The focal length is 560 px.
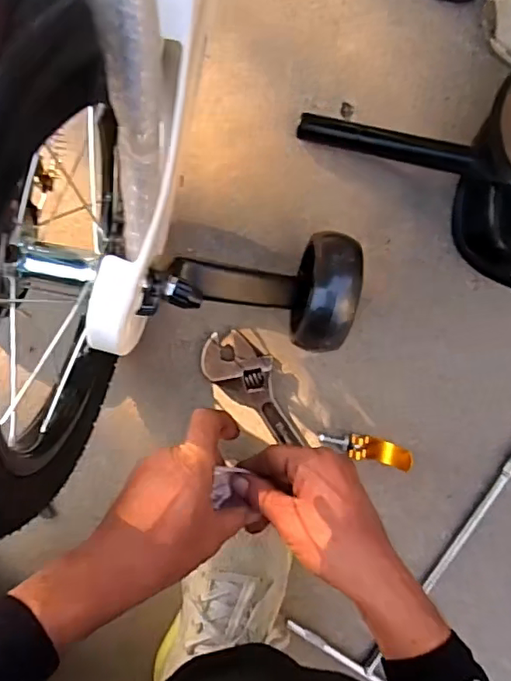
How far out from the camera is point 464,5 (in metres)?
0.512

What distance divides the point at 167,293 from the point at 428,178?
1.023 feet

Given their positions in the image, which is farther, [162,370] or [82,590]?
[162,370]

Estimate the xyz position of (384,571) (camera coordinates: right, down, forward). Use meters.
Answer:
(0.083, 0.148, 0.369)

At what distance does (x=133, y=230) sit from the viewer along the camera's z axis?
307 mm

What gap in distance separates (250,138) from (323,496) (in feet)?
1.095

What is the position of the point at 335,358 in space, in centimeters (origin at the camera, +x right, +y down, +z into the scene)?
(7.8, 1.7, 55.1)

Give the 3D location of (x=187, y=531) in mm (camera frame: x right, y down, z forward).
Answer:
(-45, 126, 371)

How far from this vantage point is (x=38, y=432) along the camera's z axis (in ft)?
1.287

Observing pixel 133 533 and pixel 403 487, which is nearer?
pixel 133 533

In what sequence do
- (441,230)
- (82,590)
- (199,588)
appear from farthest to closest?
(441,230), (199,588), (82,590)

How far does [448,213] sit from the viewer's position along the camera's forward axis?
1.765ft

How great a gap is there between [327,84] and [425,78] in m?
0.091

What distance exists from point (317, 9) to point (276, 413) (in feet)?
1.258

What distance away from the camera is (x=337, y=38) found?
0.516 m

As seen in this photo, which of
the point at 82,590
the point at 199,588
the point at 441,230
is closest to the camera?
the point at 82,590

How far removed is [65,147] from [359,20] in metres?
0.307

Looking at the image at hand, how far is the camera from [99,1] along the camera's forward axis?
0.749 ft

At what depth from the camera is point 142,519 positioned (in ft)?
1.190

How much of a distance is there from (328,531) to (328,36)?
43.6 centimetres

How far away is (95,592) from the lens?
32.7 cm

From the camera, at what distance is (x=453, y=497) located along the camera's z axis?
571 mm
